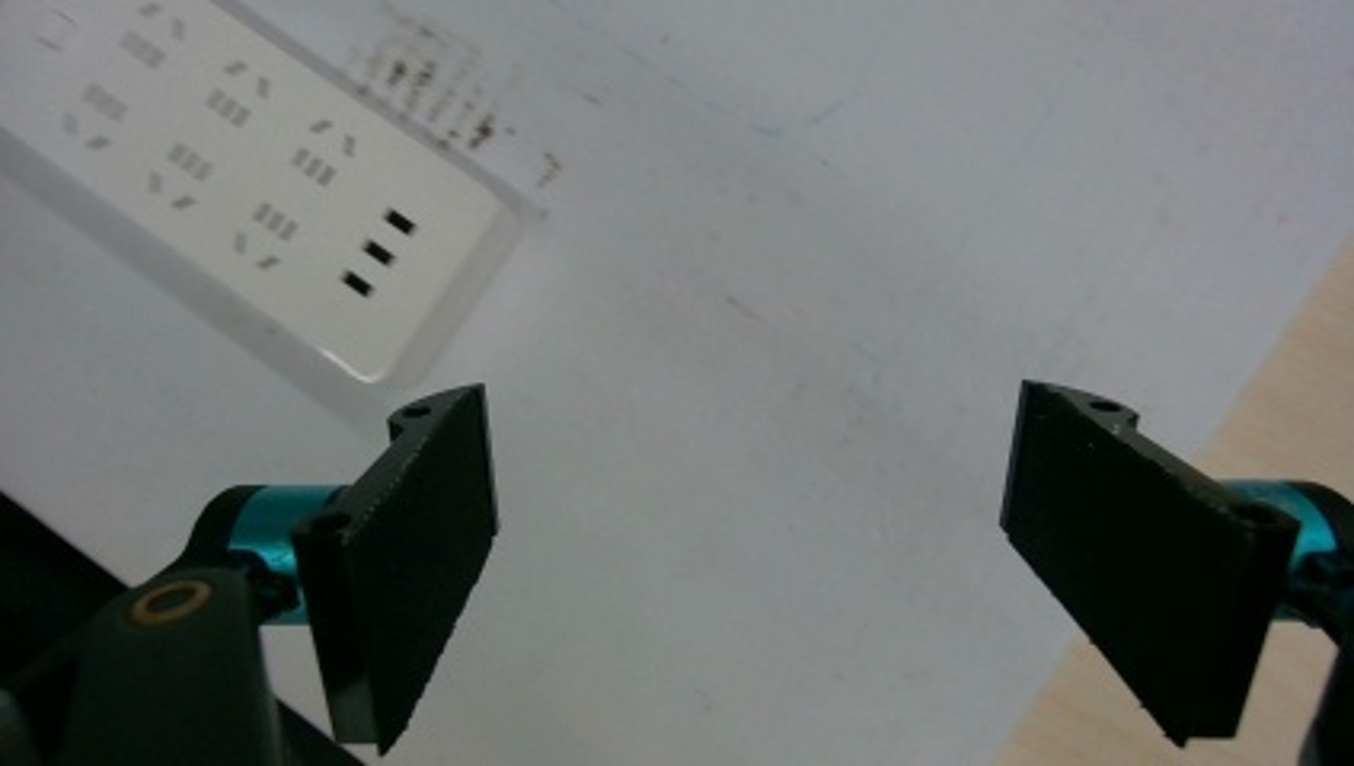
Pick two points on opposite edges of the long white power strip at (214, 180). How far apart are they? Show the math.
Real size ≈ 8.9 cm
Edges: (167, 247), (302, 57)
Size in the image = √((302 − 167)² + (247 − 57)²) = 233 px
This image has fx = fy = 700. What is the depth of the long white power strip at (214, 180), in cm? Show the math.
Depth = focal length × real size ÷ size in the image = 700 × 8.9 ÷ 233 = 26.7 cm
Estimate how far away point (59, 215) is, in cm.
29.2
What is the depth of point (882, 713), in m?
0.271
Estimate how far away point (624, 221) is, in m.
0.286
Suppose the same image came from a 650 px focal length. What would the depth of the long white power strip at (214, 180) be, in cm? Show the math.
Depth = focal length × real size ÷ size in the image = 650 × 8.9 ÷ 233 = 24.8 cm
